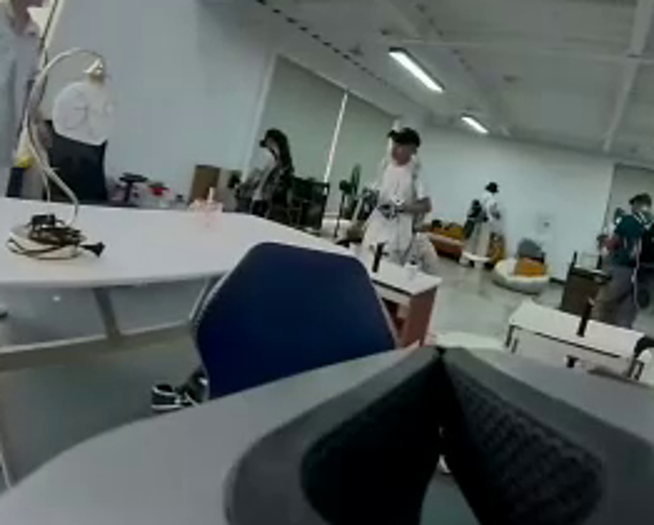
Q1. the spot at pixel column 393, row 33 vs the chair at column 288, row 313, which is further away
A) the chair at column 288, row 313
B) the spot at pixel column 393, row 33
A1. B)

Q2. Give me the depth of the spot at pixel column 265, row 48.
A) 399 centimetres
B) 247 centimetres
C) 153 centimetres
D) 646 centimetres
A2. A)

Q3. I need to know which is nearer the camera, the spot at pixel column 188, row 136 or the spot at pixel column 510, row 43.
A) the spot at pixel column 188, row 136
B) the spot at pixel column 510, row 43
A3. B)

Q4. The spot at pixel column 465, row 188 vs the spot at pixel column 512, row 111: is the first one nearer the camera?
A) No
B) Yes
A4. A)

